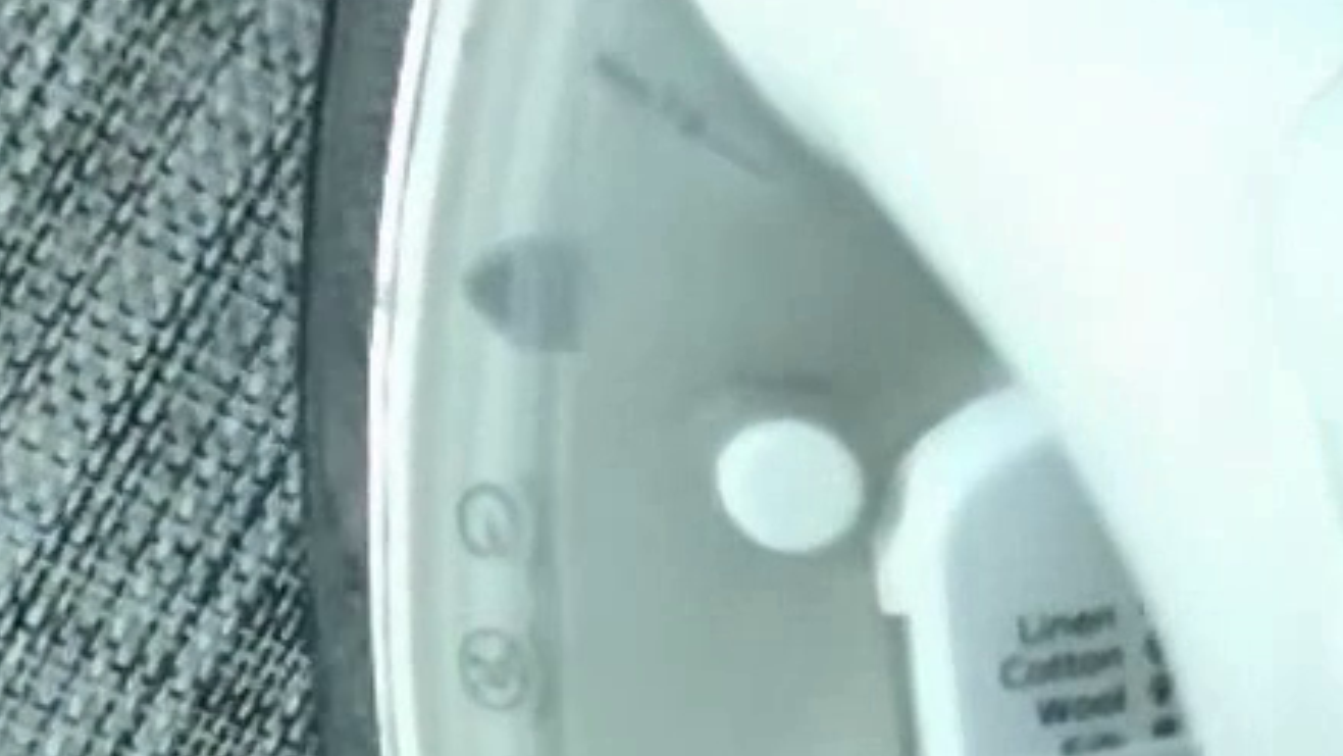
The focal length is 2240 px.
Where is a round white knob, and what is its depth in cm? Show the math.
Location: (796, 485)
Opposite edges: (717, 483), (867, 483)
Apparent size = 867 − 717 = 150 px
Real size ≈ 1.2 cm
Depth = focal length × real size ÷ apparent size = 2240 × 1.2 ÷ 150 = 17.9 cm
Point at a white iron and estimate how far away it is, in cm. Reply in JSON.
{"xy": [1053, 133], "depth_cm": 12.8}
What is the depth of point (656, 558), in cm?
17.4
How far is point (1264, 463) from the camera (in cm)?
11.8
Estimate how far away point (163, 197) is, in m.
0.195
